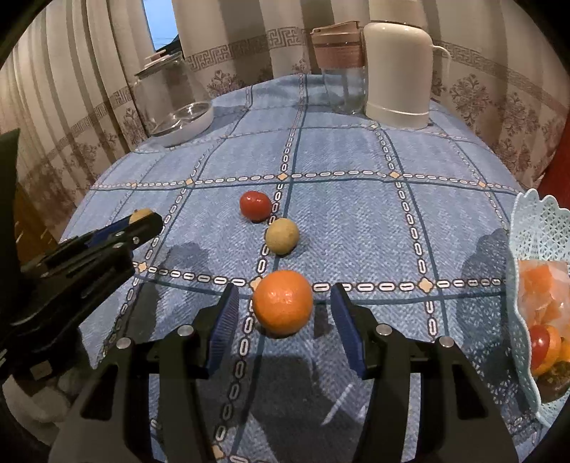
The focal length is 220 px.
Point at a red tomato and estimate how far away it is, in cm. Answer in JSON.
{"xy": [254, 203], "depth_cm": 19.0}
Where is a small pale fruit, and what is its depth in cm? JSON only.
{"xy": [281, 237], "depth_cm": 16.2}
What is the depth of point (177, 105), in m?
0.396
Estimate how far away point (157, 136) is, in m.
0.377
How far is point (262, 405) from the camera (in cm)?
10.2
